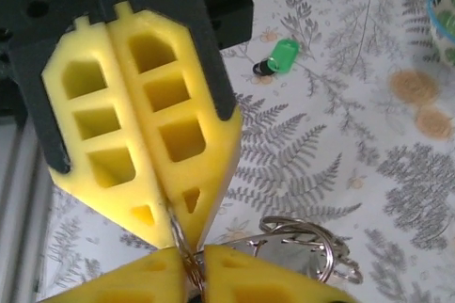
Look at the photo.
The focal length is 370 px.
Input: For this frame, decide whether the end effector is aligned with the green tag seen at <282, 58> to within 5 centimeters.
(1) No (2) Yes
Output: 1
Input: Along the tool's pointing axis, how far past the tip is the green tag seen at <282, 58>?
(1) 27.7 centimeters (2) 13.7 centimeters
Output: 1
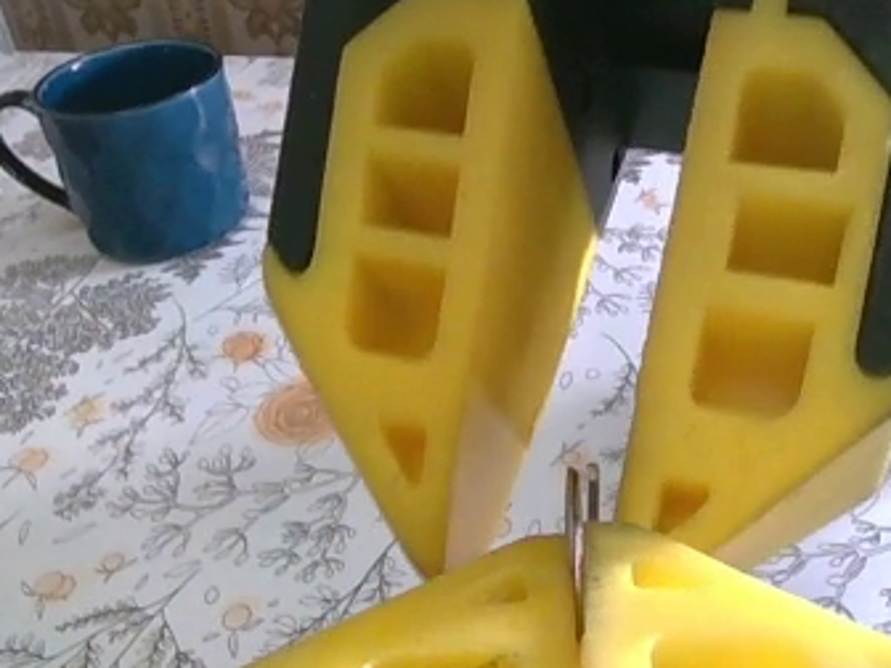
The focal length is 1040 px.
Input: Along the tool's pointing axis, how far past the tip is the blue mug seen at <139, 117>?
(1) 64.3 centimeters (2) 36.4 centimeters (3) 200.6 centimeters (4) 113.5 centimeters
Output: 2
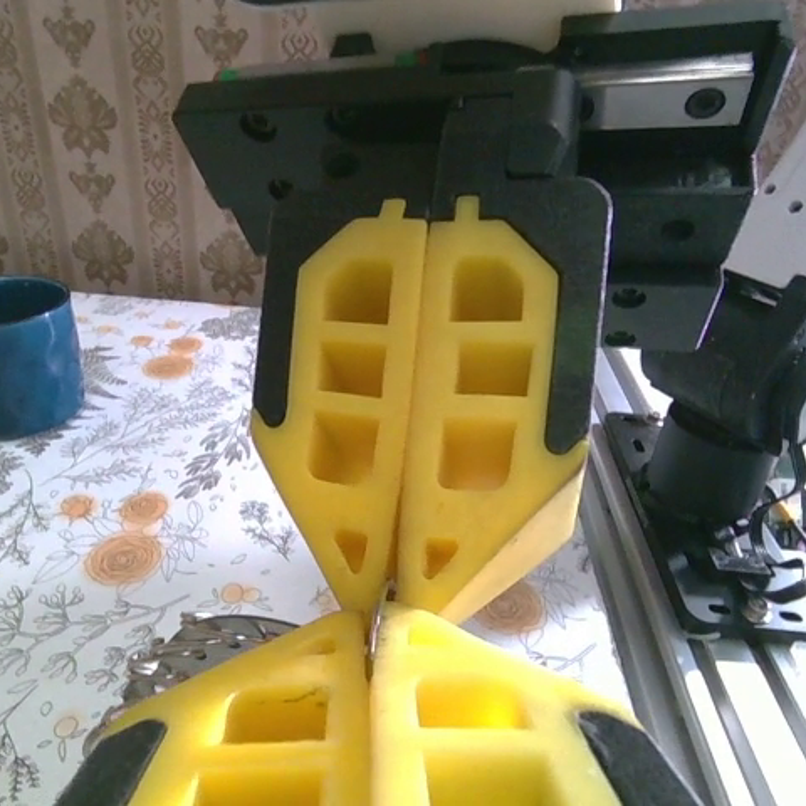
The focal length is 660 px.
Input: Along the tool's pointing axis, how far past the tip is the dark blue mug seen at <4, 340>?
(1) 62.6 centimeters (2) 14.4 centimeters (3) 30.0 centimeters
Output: 3
